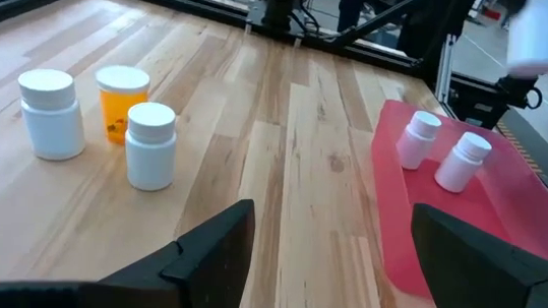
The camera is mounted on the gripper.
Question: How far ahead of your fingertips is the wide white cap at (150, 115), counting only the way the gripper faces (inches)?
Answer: About 6.6 inches, forward only.

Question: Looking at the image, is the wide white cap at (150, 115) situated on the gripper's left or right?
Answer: Easy: left.

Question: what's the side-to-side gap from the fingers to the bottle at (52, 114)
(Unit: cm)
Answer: 22.1 centimetres to the left to line up with the bottle at (52, 114).

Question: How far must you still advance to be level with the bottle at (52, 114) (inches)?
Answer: Estimated 6.6 inches.

